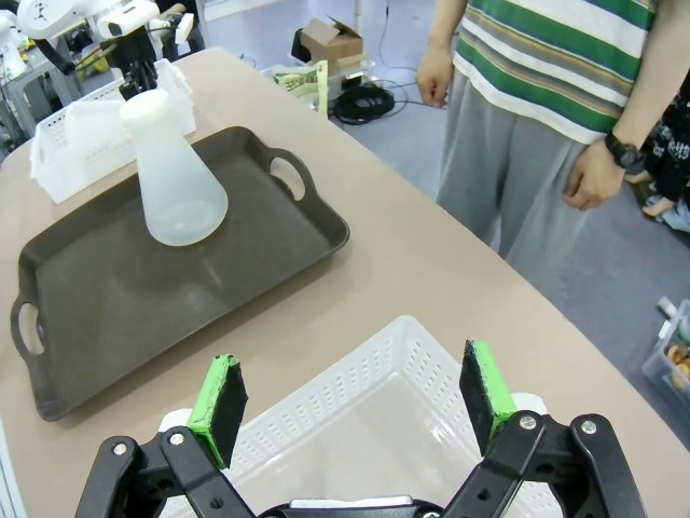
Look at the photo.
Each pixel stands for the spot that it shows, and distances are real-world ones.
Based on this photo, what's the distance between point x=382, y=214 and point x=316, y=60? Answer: My estimate is 201.8 cm.
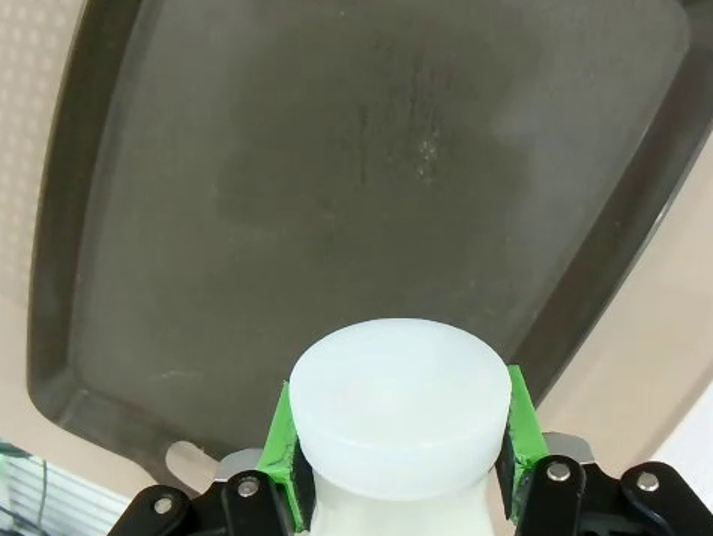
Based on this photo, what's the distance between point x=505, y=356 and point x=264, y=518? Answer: My estimate is 23.0 cm.
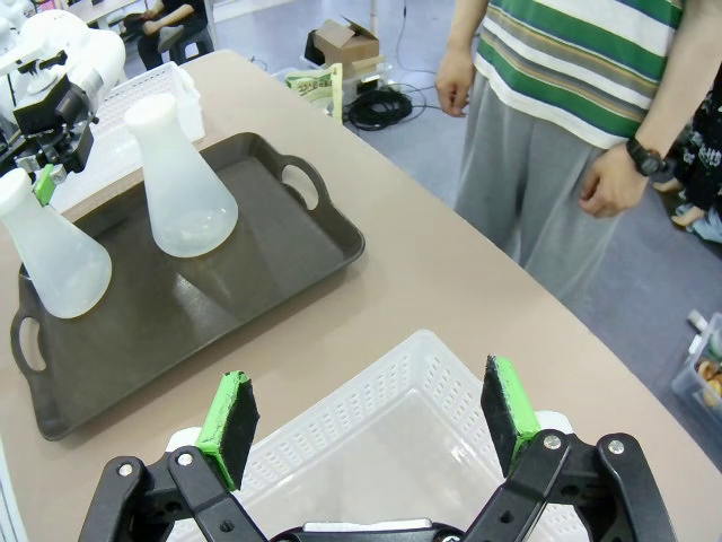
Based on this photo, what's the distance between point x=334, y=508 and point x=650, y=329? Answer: My estimate is 148.8 cm.
